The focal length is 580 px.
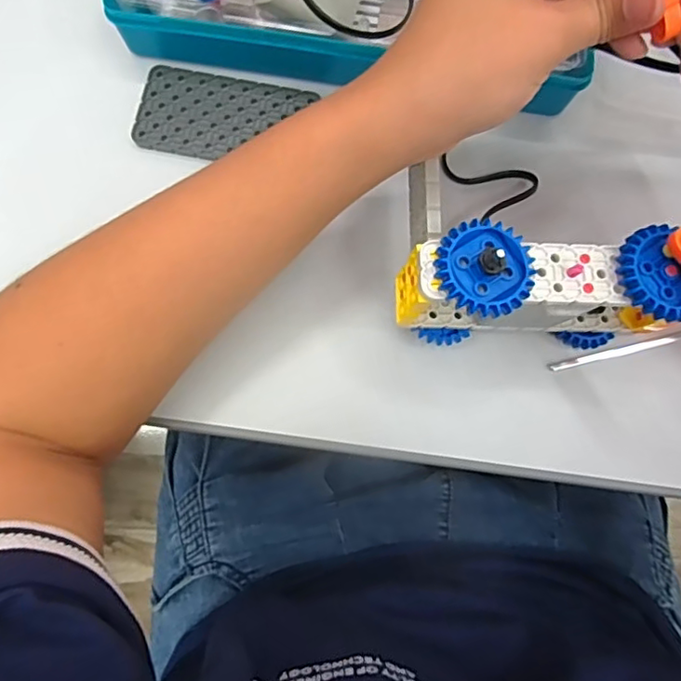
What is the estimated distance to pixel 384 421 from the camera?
1.019 feet

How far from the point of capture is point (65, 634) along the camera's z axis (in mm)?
175

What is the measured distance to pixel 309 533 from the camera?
43.4 centimetres

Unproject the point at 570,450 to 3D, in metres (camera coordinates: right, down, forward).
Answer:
(0.117, 0.054, 0.305)

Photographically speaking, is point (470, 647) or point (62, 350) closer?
point (62, 350)

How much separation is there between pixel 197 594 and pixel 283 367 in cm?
22.9

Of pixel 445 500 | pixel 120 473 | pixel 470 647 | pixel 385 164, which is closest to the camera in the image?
pixel 385 164

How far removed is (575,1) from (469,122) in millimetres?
58

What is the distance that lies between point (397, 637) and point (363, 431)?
0.328 feet

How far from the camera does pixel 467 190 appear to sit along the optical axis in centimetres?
32.1

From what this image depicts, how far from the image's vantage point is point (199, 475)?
0.479 meters

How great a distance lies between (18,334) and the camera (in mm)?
227

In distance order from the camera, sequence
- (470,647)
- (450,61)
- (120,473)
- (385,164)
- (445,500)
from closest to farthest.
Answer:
(450,61), (385,164), (470,647), (445,500), (120,473)

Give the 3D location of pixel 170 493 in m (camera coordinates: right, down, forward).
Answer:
(-0.142, 0.125, 0.502)

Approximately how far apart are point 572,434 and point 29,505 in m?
0.249

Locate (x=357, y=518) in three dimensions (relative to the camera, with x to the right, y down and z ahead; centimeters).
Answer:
(1.2, 12.5, 43.4)

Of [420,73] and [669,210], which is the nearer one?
[420,73]

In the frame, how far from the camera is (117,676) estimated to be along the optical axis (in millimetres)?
174

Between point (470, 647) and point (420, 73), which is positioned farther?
point (470, 647)

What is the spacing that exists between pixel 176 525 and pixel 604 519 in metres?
0.329

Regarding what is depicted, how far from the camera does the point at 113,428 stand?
258 millimetres

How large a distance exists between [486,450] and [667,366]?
0.108 metres

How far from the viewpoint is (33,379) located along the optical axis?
226 millimetres
